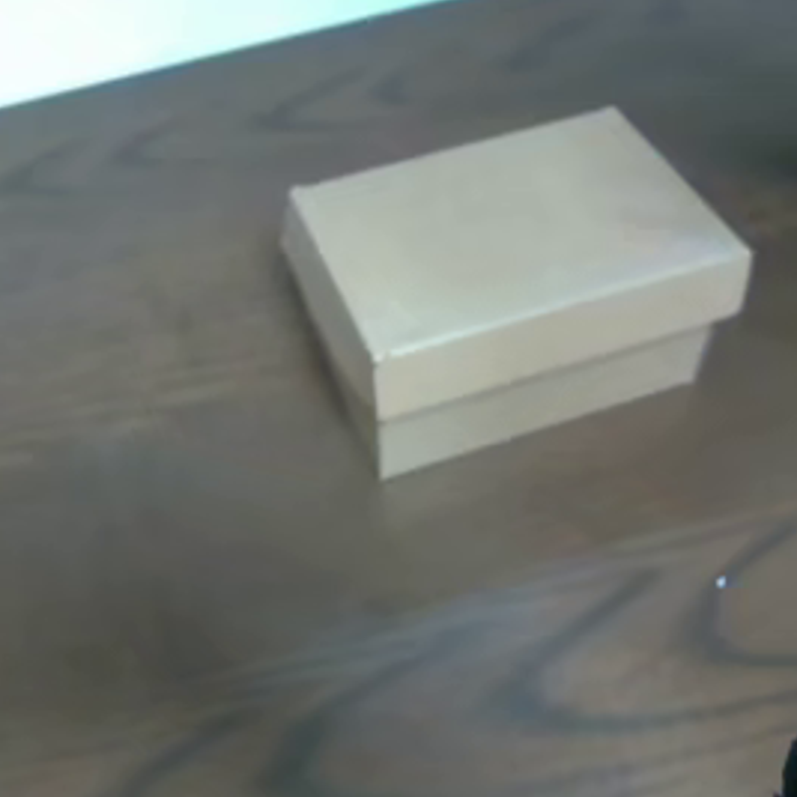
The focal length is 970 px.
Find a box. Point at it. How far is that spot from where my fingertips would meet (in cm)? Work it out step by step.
Where the fingertips would meet: at (315, 753), depth: about 9.5 cm
Box: at (520, 273), depth: about 47.1 cm
Forward = object depth - fingertip depth = 47.1 - 9.5 = 37.6 cm
Right of the fingertips: about 9.6 cm
Down from the fingertips: about -10.1 cm
Distance = sqrt(forward^2 + right^2 + down^2) = sqrt(37.6^2 + 9.6^2 + (-10.1)^2) = 40.1 cm
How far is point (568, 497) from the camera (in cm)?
51.8
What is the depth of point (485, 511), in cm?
51.5
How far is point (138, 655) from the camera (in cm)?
48.1
